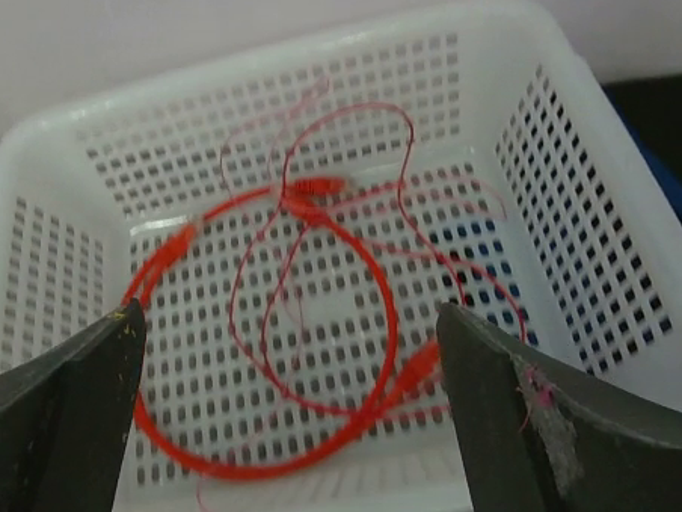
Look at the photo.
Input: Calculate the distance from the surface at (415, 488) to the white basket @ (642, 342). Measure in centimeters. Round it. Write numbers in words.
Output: Thirteen centimetres.
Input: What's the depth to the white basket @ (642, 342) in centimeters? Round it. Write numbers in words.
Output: Twenty-nine centimetres.
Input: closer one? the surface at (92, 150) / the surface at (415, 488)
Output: The surface at (415, 488).
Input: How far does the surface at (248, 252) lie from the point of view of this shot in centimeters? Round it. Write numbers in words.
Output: Forty-one centimetres.
